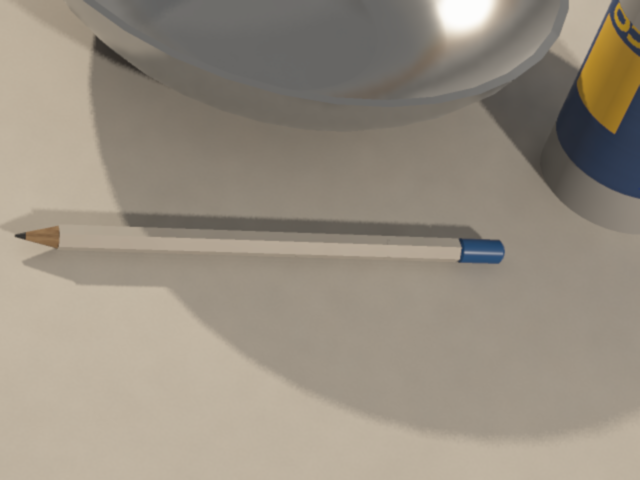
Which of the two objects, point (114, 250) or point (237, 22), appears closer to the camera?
point (114, 250)

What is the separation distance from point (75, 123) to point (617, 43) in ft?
0.533

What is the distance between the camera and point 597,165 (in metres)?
0.515

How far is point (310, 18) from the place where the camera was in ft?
1.834

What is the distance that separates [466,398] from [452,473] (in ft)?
0.091

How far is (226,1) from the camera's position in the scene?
554 millimetres

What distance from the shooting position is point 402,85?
0.542 meters

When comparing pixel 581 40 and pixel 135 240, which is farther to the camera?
pixel 581 40

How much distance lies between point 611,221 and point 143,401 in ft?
0.568

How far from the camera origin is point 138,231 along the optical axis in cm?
46.3

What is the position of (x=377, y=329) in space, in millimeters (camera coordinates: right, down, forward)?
(16, 25, 470)

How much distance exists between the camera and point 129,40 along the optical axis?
0.467 m

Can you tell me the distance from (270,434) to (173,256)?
65 millimetres

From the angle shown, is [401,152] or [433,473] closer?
[433,473]

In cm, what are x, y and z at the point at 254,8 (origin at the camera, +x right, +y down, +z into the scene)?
(-2.2, -7.7, 55.5)

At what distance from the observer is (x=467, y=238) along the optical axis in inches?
19.56

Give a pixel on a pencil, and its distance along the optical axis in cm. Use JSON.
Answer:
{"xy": [266, 244], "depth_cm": 47.4}

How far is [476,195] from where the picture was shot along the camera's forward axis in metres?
0.522
